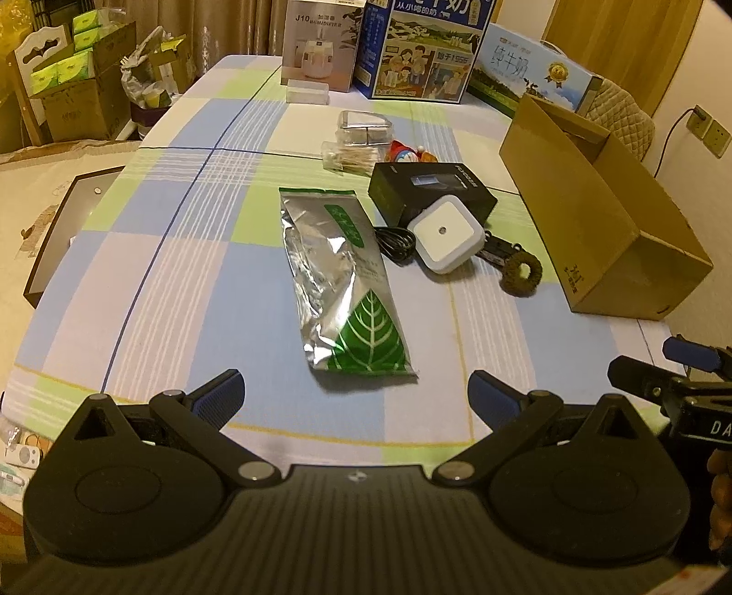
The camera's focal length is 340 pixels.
Q1. Guess how far the spot at pixel (284,262) is from the lens. (in millimetres)
A1. 307mm or so.

Q2. For this image, is the camera closer to the spot at pixel (523,446) or not, when compared with the spot at pixel (413,164)? (yes/no)
A2. yes

Q3. how far is it the spot at pixel (523,446) to the spot at pixel (284,262)
(in millimetres)
A3. ~269mm

Q4. Not the pixel distance, the real one: how far is the spot at pixel (632,368) from the spot at pixel (586,343)? (in millimetres)
A4. ~197mm

